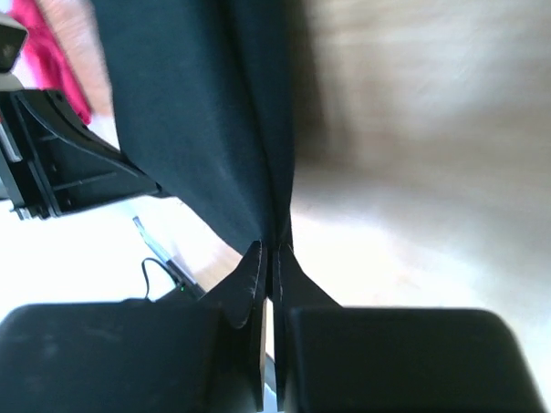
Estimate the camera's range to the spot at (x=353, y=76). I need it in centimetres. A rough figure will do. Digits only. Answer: 13
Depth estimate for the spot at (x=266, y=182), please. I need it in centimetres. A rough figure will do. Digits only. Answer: 15
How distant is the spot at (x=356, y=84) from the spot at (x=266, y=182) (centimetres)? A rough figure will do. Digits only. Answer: 5
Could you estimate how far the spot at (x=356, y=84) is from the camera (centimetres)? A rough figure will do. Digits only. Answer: 13
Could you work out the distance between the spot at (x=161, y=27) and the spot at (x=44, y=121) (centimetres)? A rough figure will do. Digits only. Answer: 14
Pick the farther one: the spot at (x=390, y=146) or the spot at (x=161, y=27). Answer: spot at (x=161, y=27)
